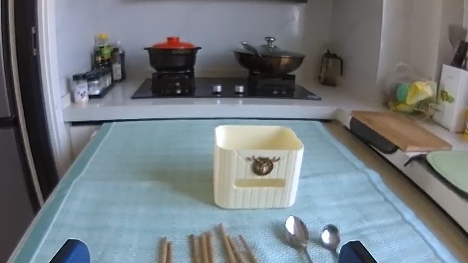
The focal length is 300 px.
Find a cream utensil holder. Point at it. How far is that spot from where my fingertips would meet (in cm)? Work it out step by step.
Where the fingertips would meet: pixel (211, 235), depth ≈ 13.1 cm
Cream utensil holder: pixel (258, 162), depth ≈ 52.0 cm
Forward = object depth − fingertip depth = 52.0 − 13.1 = 38.9 cm
Right of the fingertips ≈ 8.2 cm
Down from the fingertips ≈ -2.8 cm
Distance = √(forward² + right² + down²) = √(38.9² + 8.2² + (-2.8)²) = 39.9 cm
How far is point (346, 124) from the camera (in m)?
0.987
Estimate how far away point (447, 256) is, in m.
0.400
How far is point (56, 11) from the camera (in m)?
0.845
